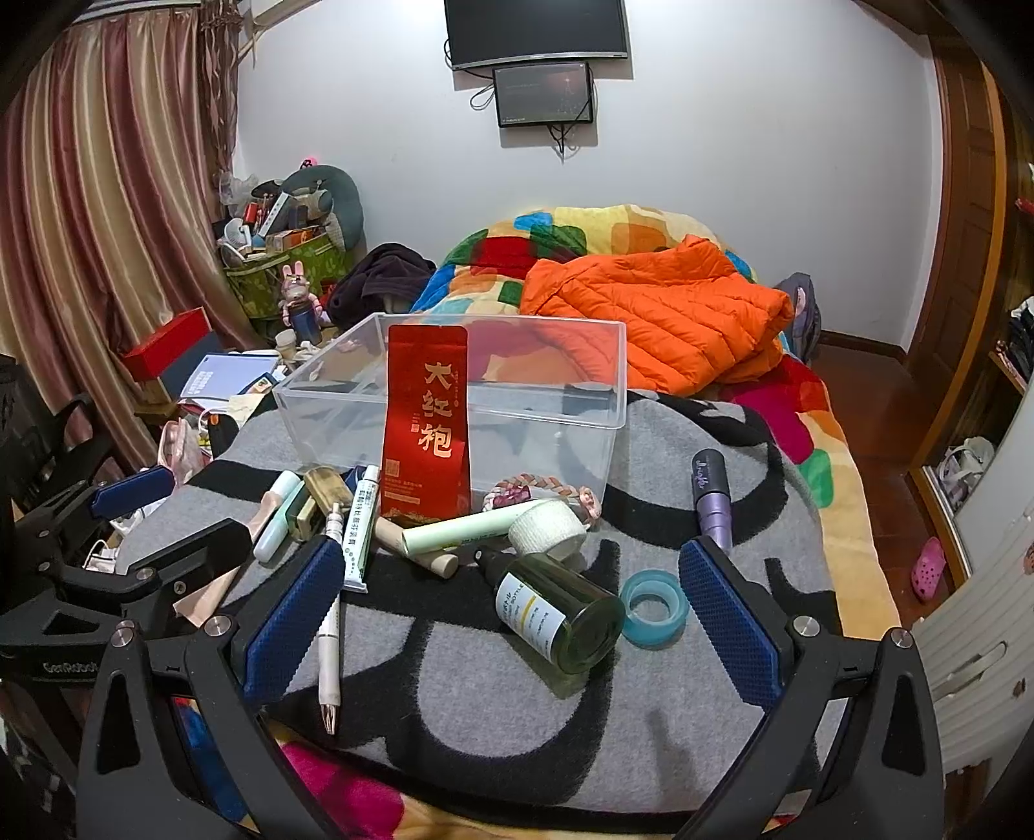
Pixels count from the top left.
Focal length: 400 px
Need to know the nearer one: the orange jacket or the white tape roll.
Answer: The white tape roll
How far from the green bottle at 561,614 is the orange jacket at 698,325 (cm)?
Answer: Roughly 49.8 cm
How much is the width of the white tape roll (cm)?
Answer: Roughly 3.7 cm
